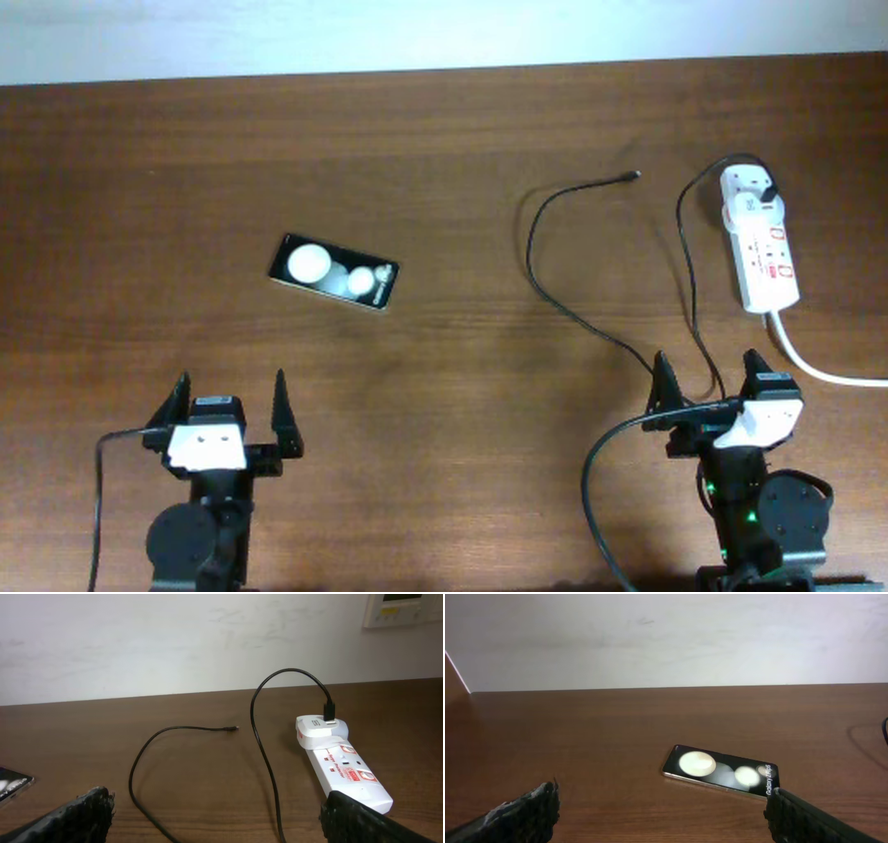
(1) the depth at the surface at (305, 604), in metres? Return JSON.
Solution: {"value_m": 0.514}
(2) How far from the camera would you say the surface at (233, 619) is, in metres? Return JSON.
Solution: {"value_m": 0.537}
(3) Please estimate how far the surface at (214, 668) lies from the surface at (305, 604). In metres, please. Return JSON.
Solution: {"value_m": 0.259}
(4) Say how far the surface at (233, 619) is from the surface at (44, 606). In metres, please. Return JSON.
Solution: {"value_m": 0.456}
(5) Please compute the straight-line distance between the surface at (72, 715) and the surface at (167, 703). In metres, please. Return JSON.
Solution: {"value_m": 0.246}
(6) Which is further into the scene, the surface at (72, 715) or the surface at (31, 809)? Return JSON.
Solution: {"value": "surface at (72, 715)"}
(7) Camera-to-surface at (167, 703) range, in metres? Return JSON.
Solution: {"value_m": 0.585}
